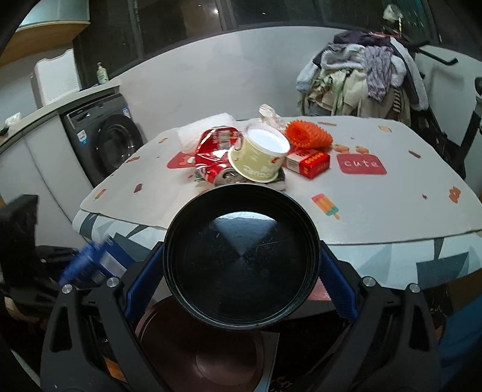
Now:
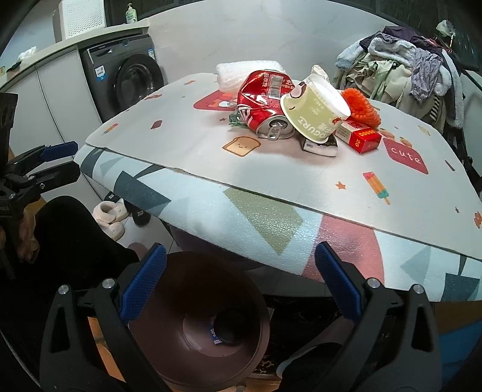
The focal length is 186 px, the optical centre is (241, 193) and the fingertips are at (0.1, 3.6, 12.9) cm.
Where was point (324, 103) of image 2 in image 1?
[259, 150]
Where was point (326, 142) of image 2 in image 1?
[275, 179]
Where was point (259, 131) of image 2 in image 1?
[217, 183]
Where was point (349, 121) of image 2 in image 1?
[298, 151]
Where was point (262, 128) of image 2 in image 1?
[218, 181]
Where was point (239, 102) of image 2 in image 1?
[197, 162]
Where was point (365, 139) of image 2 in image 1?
[311, 165]
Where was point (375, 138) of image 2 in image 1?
[324, 160]
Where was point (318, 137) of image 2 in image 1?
[265, 177]
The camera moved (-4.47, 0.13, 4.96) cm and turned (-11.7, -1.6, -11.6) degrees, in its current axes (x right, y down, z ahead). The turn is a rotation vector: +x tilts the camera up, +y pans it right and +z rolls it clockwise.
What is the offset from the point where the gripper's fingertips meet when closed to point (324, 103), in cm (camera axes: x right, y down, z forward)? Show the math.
In image 1: (259, 150)
Lens distortion: too large to triangulate
Depth by eye ≈ 17.1 cm
Right of the camera ≈ 9.1 cm
Down from the camera ≈ -9.8 cm
From the fingertips = (right, down, depth) - fingertips = (9.1, -9.8, 17.1) - (0.1, 3.6, 12.9) = (9.0, -13.4, 4.2) cm
Between the fingers? no
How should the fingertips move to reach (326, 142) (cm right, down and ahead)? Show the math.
In image 1: (275, 179)
Lens distortion: too large to triangulate
Depth by eye ≈ 22.0 cm
Right of the camera ≈ 11.3 cm
Down from the camera ≈ -6.7 cm
From the fingertips = (right, down, depth) - fingertips = (11.3, -6.7, 22.0) - (0.1, 3.6, 12.9) = (11.2, -10.3, 9.1) cm
Between the fingers? no
